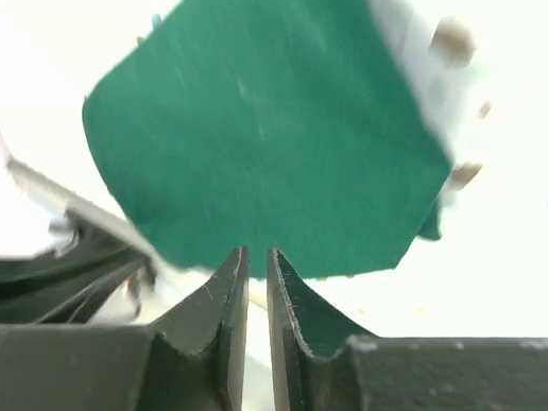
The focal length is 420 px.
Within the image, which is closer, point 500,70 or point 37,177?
point 500,70

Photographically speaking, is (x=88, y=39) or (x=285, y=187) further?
(x=88, y=39)

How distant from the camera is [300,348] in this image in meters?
0.062

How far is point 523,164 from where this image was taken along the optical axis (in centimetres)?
20.9

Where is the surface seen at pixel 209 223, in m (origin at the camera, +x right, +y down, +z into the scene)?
(-0.050, 0.014, 0.323)

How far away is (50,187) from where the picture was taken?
2.209 feet

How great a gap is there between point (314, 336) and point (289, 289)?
29 millimetres

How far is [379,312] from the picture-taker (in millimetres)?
337

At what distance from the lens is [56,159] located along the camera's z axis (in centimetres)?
59.2

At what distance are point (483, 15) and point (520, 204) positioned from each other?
0.320ft

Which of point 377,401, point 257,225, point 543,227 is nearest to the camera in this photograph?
point 377,401

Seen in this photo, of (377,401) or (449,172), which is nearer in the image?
(377,401)

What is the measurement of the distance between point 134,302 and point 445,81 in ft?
2.040

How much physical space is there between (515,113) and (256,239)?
0.183 meters

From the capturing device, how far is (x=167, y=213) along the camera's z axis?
13.51 inches

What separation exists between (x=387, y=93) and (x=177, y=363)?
213mm

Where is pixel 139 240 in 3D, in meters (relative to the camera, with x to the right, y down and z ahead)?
(-0.183, 0.048, 0.563)

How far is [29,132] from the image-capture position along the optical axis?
1.966 ft

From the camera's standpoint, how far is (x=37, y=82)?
0.490m

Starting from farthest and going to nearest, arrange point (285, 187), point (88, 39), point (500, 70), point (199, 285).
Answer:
point (199, 285) > point (88, 39) > point (285, 187) > point (500, 70)

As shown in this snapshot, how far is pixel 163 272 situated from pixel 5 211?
1.353 feet

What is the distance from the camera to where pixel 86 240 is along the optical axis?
1.965 feet

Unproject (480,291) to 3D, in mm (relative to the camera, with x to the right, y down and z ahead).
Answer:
(130, 54, 266)
